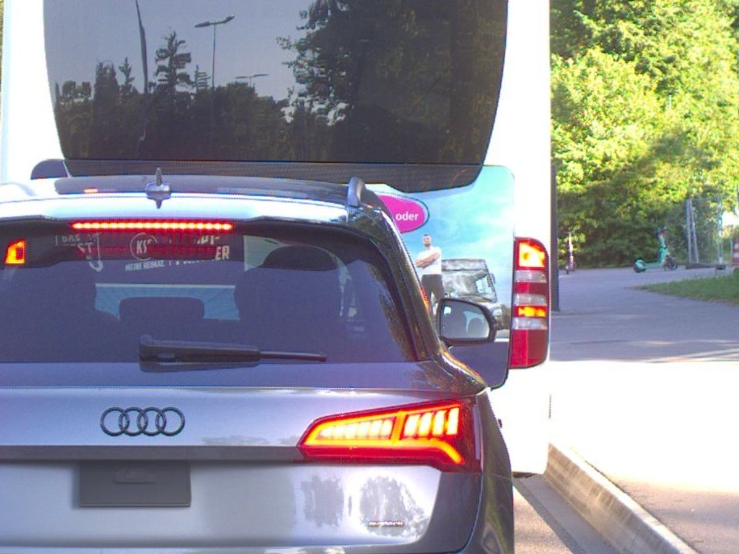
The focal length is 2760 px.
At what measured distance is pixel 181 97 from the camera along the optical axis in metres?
12.3

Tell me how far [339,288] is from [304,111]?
5543mm

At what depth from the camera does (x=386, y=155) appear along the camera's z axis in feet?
40.3

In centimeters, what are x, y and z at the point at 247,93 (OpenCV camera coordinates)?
(-54, -82, 1233)

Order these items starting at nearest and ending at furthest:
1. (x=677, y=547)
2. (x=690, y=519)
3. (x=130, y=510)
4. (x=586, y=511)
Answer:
(x=130, y=510) → (x=677, y=547) → (x=690, y=519) → (x=586, y=511)

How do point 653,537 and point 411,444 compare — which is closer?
point 411,444

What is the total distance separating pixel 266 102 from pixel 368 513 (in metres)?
5.91

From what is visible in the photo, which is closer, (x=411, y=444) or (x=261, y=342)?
(x=411, y=444)

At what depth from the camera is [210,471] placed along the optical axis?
6.56 metres

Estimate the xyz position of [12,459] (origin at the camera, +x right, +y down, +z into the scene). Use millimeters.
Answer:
(-850, 432, 6577)

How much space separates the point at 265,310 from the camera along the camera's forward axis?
6.79m

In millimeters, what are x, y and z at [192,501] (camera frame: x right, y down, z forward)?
(-428, 540, 6686)

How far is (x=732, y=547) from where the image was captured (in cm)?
1165

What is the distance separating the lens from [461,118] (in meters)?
12.4

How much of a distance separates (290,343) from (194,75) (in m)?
5.84

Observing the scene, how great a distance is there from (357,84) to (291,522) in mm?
5903

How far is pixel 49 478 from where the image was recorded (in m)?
6.56

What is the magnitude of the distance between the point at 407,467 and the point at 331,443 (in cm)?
19

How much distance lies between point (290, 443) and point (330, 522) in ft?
0.70

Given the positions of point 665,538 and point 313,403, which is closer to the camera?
point 313,403

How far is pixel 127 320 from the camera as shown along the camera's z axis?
6.71m

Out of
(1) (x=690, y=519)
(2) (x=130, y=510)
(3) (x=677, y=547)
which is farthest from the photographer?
(1) (x=690, y=519)

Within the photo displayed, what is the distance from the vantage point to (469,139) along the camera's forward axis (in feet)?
40.6
